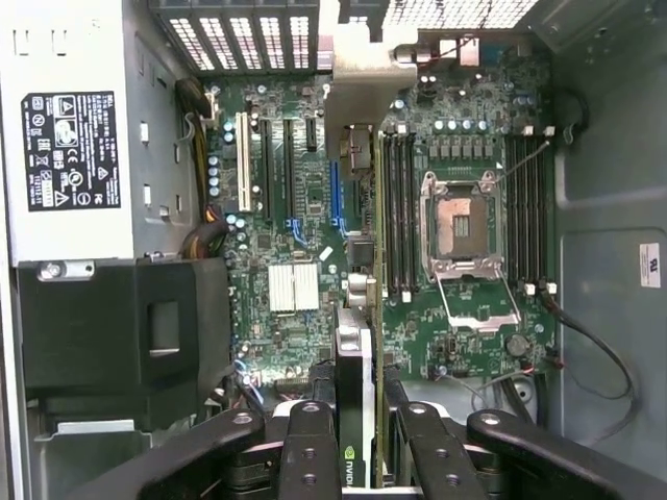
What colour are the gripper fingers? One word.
Black
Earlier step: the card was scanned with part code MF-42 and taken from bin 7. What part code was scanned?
The scanned part code was MF-42.
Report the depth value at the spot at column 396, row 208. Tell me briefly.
Depth: 37.6 centimeters.
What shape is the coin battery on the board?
Round, like a disc
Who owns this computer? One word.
Unknown
